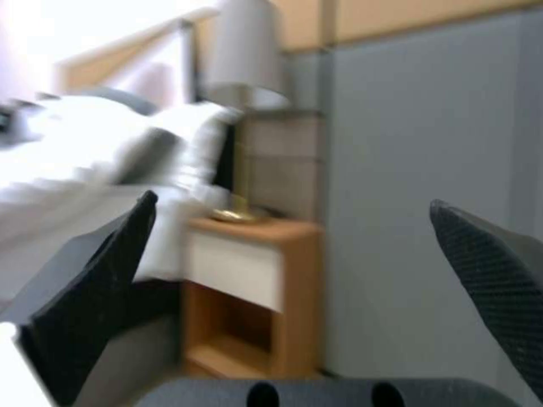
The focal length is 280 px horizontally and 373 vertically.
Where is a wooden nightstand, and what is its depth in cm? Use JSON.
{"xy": [253, 287], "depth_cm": 79.7}
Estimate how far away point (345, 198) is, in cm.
96.2
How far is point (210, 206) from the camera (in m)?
1.032
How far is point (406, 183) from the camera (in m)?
0.855
